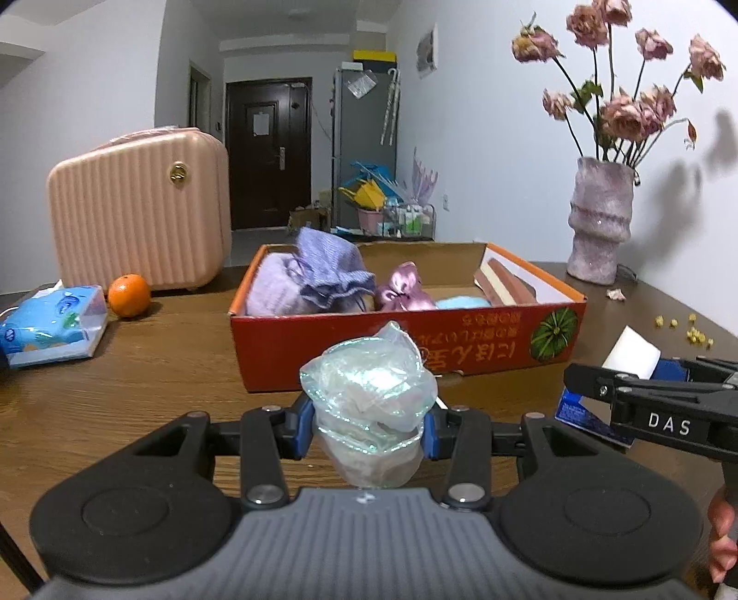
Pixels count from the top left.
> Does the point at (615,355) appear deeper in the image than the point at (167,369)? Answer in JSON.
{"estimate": false}
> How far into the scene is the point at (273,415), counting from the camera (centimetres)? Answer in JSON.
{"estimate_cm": 10.4}
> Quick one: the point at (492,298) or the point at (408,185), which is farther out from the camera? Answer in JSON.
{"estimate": "point at (408,185)"}
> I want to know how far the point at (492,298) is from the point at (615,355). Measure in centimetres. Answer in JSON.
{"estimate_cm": 18.6}
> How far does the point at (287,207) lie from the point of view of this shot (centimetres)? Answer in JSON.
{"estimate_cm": 460.5}
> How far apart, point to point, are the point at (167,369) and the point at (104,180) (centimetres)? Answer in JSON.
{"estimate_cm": 31.1}
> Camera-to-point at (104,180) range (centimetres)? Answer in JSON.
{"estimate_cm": 36.2}
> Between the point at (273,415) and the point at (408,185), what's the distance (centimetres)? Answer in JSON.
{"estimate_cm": 267.2}
